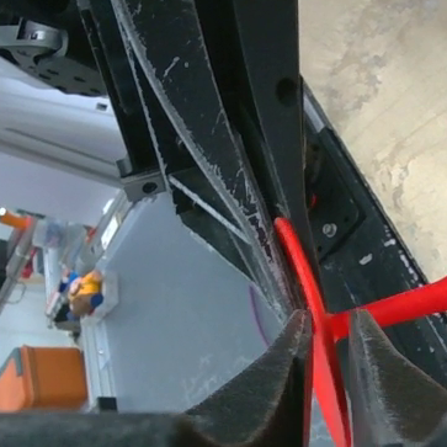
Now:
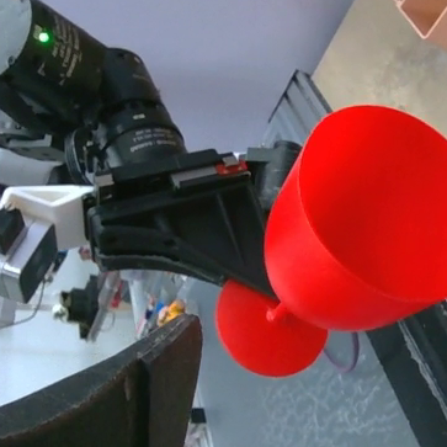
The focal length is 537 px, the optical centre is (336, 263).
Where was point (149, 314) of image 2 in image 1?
[63, 287]
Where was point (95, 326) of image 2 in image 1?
[1, 298]
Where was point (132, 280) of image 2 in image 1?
[47, 247]
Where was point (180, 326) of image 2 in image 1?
on the gripper
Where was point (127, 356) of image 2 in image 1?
on the gripper
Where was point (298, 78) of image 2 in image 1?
hidden
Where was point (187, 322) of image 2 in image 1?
on the gripper
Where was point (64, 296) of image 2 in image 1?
out of view
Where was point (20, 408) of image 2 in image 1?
on the gripper
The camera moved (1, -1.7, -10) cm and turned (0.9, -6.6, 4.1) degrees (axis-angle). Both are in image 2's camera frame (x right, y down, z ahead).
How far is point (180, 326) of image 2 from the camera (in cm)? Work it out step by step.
Match in image 1: it moves with the camera, so can't triangulate
Estimated depth ≈ 12.7 cm
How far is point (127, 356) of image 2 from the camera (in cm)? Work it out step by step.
Match in image 1: it moves with the camera, so can't triangulate
Estimated depth ≈ 10.6 cm
